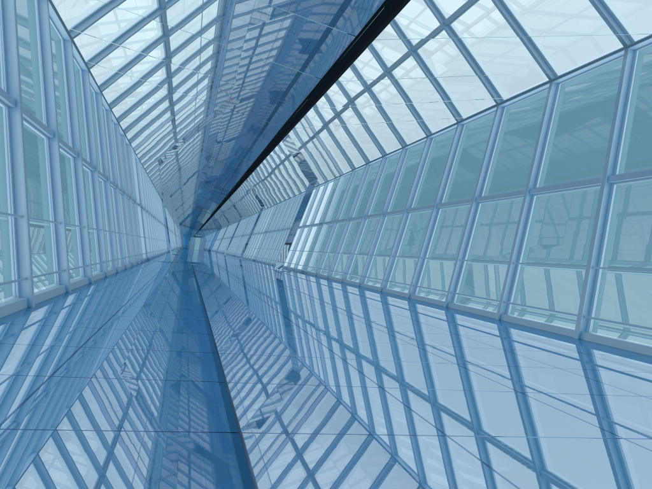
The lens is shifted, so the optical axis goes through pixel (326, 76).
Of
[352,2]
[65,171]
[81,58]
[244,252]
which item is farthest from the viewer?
[244,252]

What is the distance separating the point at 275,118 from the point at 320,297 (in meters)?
3.85

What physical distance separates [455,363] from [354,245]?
1463cm

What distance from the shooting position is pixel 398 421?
280 cm

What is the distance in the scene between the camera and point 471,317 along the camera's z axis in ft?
30.0

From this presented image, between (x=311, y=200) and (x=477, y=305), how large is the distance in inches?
615

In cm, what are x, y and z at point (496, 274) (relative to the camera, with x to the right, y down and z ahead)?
(1118, 1297, 3539)

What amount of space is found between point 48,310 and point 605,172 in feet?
25.1

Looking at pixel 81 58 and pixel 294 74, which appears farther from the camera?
pixel 81 58

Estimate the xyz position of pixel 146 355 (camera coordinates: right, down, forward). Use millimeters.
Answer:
(-1299, 2022, 3906)

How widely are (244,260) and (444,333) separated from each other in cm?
3776

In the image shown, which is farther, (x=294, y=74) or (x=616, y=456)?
(x=294, y=74)

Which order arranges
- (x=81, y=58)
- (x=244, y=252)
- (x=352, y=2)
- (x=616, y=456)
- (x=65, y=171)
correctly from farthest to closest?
(x=244, y=252), (x=65, y=171), (x=81, y=58), (x=352, y=2), (x=616, y=456)

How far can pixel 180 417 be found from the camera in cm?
258

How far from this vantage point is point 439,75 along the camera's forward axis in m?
9.36

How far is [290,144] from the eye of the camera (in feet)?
49.2

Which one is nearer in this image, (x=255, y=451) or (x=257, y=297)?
(x=255, y=451)

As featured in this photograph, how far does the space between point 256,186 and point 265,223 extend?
1829 centimetres

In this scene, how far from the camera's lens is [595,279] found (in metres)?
7.58

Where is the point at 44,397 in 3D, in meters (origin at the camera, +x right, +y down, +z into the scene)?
(-1.41, 1.61, 2.71)

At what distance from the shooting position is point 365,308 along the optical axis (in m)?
9.15

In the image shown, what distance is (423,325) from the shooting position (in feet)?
24.2

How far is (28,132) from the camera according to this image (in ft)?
74.3
